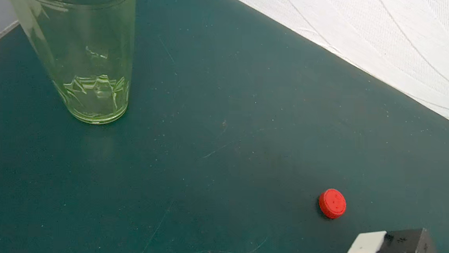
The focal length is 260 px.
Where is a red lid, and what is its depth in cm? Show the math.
Location: (331, 199)
Opposite edges: (324, 192), (340, 215)
Span in pixels = sqrt((340 - 324)^2 + (215 - 192)^2) = 28 px
Actual span: about 3.3 cm
Distance = focal length * actual span / span in pixels = 260 * 3.3 / 28 = 30.6 cm
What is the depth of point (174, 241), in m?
0.253
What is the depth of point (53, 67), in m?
0.214
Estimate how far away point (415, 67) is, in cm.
49.8
